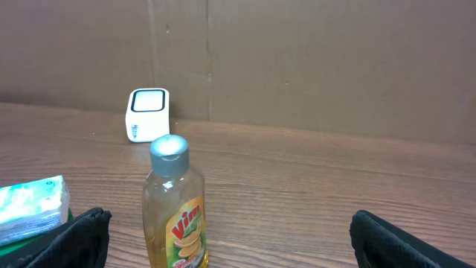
Considering only the image's vertical axis, the way the bottle lies from the white barcode scanner is down.
the depth move for the white barcode scanner to reach the bottle, relative to the camera, is closer
Horizontal centring requires the white barcode scanner to move toward the right.
